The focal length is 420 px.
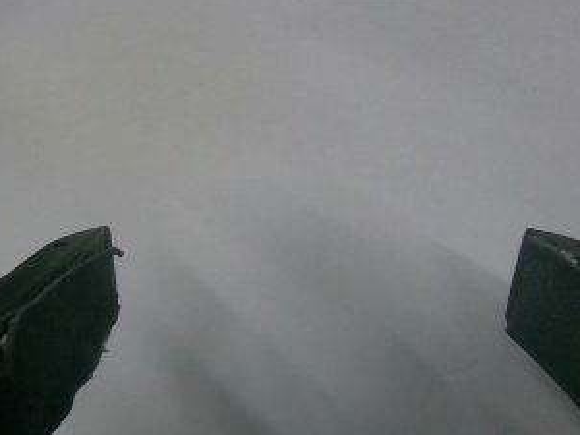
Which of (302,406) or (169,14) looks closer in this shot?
(302,406)

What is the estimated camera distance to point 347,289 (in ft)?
0.446

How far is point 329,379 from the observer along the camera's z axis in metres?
0.119

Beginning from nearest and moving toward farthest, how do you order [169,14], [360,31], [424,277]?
[424,277] < [360,31] < [169,14]

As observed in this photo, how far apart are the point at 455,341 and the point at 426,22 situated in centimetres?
17.5

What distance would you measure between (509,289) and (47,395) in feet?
0.413

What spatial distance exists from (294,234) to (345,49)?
0.117 metres

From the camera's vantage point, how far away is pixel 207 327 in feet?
0.431

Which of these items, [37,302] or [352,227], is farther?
[352,227]

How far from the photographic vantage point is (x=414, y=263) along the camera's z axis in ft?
0.458

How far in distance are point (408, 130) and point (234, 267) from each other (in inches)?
3.67

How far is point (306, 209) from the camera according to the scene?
0.514 ft

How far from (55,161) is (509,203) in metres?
0.187

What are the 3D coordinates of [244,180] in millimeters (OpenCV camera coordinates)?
(-18, -15, 167)

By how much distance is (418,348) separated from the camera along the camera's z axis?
0.123m

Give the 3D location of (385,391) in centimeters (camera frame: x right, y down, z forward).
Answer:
(2.6, 4.8, 11.6)

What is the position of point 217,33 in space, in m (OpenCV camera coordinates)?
(-0.041, -0.105, 0.238)

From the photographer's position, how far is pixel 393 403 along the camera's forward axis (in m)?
0.114

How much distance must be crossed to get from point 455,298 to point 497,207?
0.041 meters

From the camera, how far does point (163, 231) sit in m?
0.155

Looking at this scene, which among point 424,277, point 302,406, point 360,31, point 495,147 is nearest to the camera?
point 302,406

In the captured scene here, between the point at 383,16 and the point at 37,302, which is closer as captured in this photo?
the point at 37,302

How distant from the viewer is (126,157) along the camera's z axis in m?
0.181
